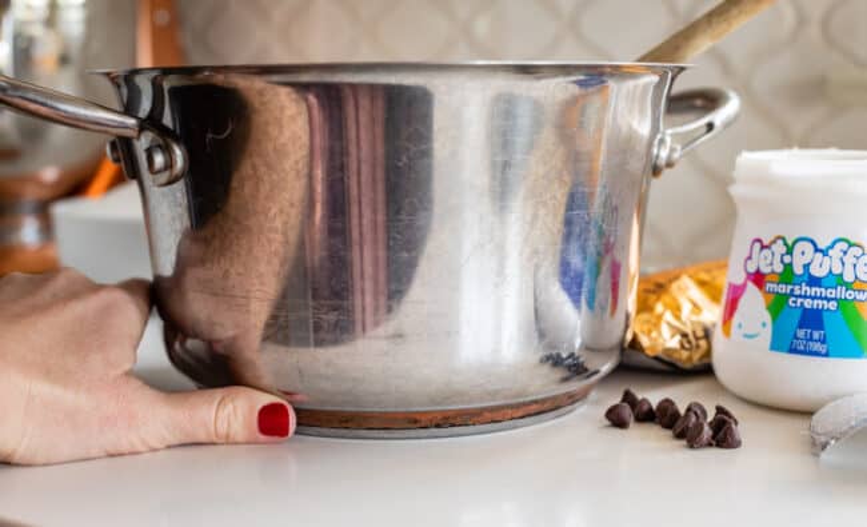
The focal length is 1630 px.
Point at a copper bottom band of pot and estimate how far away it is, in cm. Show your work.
Pixel: (436, 415)
Endpoints: (298, 423), (591, 388)
Apparent span = √((591 − 298)² + (423 − 388)²) = 295 px
Real span ≈ 11.0 cm
Depth = focal length × real span / apparent span = 1630 × 11.0 / 295 = 60.8 cm
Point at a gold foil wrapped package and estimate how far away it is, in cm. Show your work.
Pixel: (676, 318)
Endpoints: (647, 367), (710, 262)
Apparent span = √((710 − 647)² + (367 − 262)²) = 122 px
Real span ≈ 5.2 cm
Depth = focal length × real span / apparent span = 1630 × 5.2 / 122 = 69.5 cm
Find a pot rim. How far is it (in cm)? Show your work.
Pixel: (414, 66)
Endpoints: (88, 71), (691, 66)
Apparent span = √((691 − 88)² + (71 − 66)²) = 603 px
Real span ≈ 20.0 cm
Depth = focal length × real span / apparent span = 1630 × 20.0 / 603 = 54.1 cm
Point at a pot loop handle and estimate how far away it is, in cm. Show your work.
Pixel: (706, 123)
Endpoints: (654, 162), (730, 90)
Apparent span = √((730 − 654)² + (162 − 90)²) = 105 px
Real span ≈ 4.3 cm
Depth = focal length × real span / apparent span = 1630 × 4.3 / 105 = 66.8 cm
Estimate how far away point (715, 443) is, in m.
0.595
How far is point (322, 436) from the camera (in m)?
0.614
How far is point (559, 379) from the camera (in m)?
0.605
